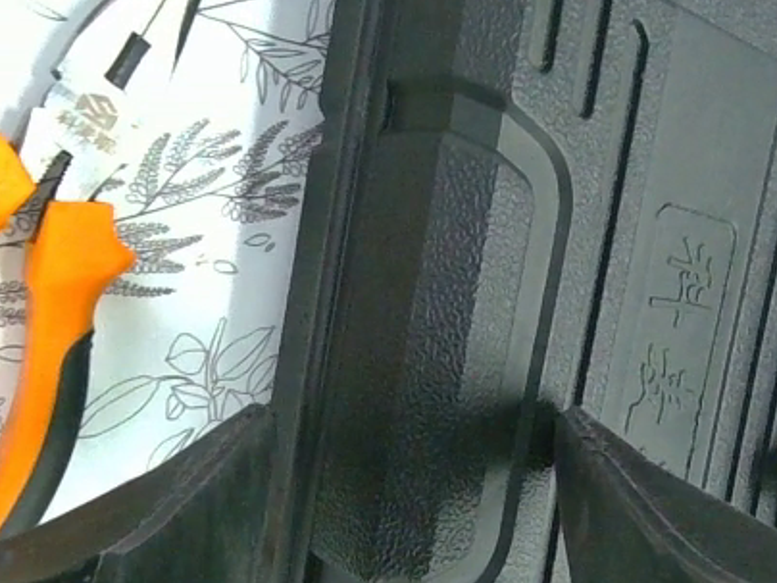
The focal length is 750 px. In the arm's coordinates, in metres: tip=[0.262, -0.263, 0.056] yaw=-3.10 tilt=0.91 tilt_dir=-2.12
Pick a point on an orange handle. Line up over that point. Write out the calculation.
Orange handle: at (75, 254)
Where the gripper would land: (410, 420)
Offset right in the picture: about -0.054 m
Offset up in the picture: about 0.033 m
Picture right, in the arm's axes = (cos(yaw), sin(yaw)) = (cos(-3.10), sin(-3.10)) = (-0.999, -0.042)
Picture up, in the arm's axes = (-sin(yaw), cos(yaw)) = (0.042, -0.999)
Move = offset right * picture right + offset up * picture up = -0.054 * (-0.999, -0.042) + 0.033 * (0.042, -0.999) = (0.055, -0.031) m
Goal = tip + move = (0.262, -0.263) + (0.055, -0.031) = (0.317, -0.294) m
Distance to move = sqrt(0.055^2 + (-0.031)^2) = 0.063 m
Lined up before moving (within 0.02 m)? 0.063 >= 0.02, so no
